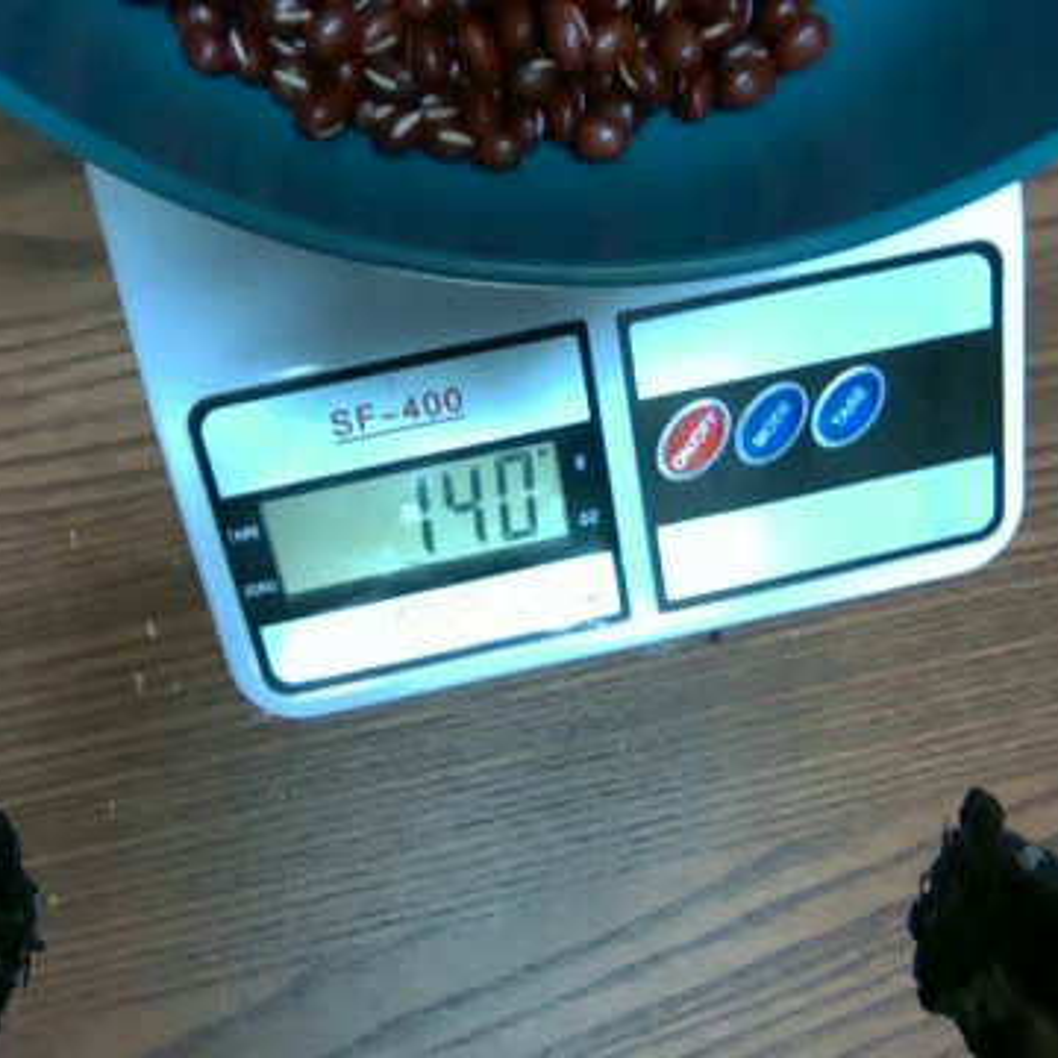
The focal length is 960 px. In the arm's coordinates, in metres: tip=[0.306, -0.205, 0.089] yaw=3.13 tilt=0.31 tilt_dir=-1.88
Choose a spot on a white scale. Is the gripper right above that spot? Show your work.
White scale: pixel (515, 480)
Spot straight below the gripper: (452, 638)
Gap right in the picture ≈ 0.012 m
Gap up in the picture ≈ 0.030 m
Picture right, in the arm's axes = (cos(yaw), sin(yaw)) = (cos(3.13), sin(3.13)) = (-1.000, 0.012)
Picture up, in the arm's axes = (-sin(yaw), cos(yaw)) = (-0.012, -1.000)
Move = gap right · picture right + gap up · picture up = 0.012 · (-1.000, 0.012) + 0.030 · (-0.012, -1.000) = (-0.012, -0.030) m
New position = tip + move = (0.306, -0.205) + (-0.012, -0.030) = (0.294, -0.235) m
Length of the move = √((-0.012)² + (-0.030)²) = 0.032 m
Lined up (within 0.02 m)? 0.032 ≥ 0.02, so no
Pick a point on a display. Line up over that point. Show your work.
Display: pixel (465, 509)
Spot straight below the gripper: (452, 638)
Gap right in the picture ≈ 0.003 m
Gap up in the picture ≈ 0.025 m
Picture right, in the arm's axes = (cos(yaw), sin(yaw)) = (cos(3.13), sin(3.13)) = (-1.000, 0.012)
Picture up, in the arm's axes = (-sin(yaw), cos(yaw)) = (-0.012, -1.000)
Move = gap right · picture right + gap up · picture up = 0.003 · (-1.000, 0.012) + 0.025 · (-0.012, -1.000) = (-0.003, -0.025) m
New position = tip + move = (0.306, -0.205) + (-0.003, -0.025) = (0.303, -0.230) m
Length of the move = √((-0.003)² + (-0.025)²) = 0.025 m
Lined up before the move (within 0.02 m)? 0.025 ≥ 0.02, so no
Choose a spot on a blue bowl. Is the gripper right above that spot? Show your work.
Blue bowl: pixel (959, 89)
Spot straight below the gripper: (452, 638)
Gap right in the picture ≈ 0.052 m
Gap up in the picture ≈ 0.081 m
Picture right, in the arm's axes = (cos(yaw), sin(yaw)) = (cos(3.13), sin(3.13)) = (-1.000, 0.012)
Picture up, in the arm's axes = (-sin(yaw), cos(yaw)) = (-0.012, -1.000)
Move = gap right · picture right + gap up · picture up = 0.052 · (-1.000, 0.012) + 0.081 · (-0.012, -1.000) = (-0.053, -0.080) m
New position = tip + move = (0.306, -0.205) + (-0.053, -0.080) = (0.253, -0.285) m
Length of the move = √((-0.053)² + (-0.080)²) = 0.096 m
Lined up (within 0.02 m)? 0.096 ≥ 0.02, so no
